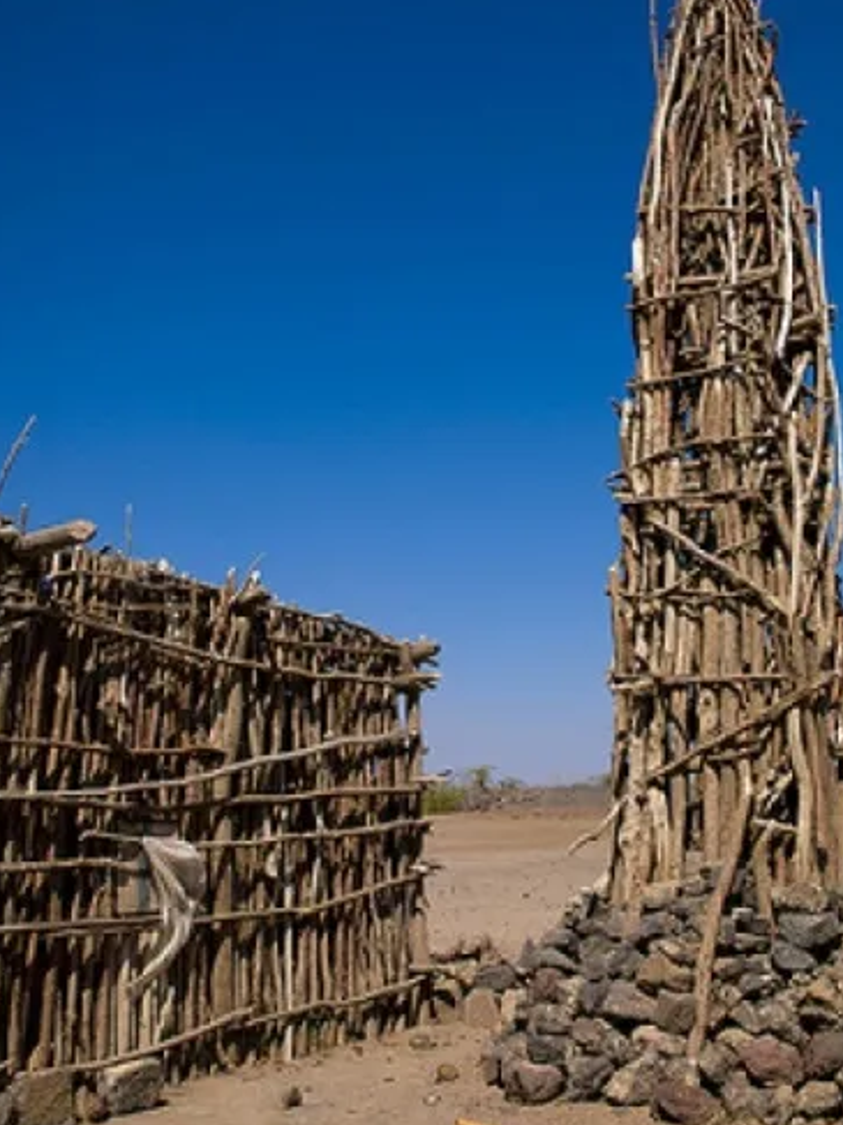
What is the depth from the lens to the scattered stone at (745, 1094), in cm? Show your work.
Edge pixels: (743, 1074), (743, 1122)
Real size across the view ≈ 25.3 cm
Size in the image = 1122 − 1074 = 48 px
Focal length ≈ 1430 px
Distance from the camera = focal length × real size / size in the image = 1430 × 25.3 / 48 = 753.7 cm
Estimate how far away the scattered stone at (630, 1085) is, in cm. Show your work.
Edge pixels: (606, 1083), (657, 1083)
Real size across the view ≈ 27.5 cm
Size in the image = 657 − 606 = 51 px
Distance from the camera = focal length × real size / size in the image = 1430 × 27.5 / 51 = 771.1 cm
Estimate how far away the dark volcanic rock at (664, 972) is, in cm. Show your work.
Edge pixels: (635, 972), (693, 972)
Real size across the view ≈ 32.9 cm
Size in the image = 693 − 635 = 58 px
Distance from the camera = focal length × real size / size in the image = 1430 × 32.9 / 58 = 811.2 cm
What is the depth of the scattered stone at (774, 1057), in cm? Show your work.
Edge pixels: (739, 1061), (802, 1061)
Real size across the view ≈ 32.6 cm
Size in the image = 802 − 739 = 63 px
Distance from the camera = focal length × real size / size in the image = 1430 × 32.6 / 63 = 740.0 cm
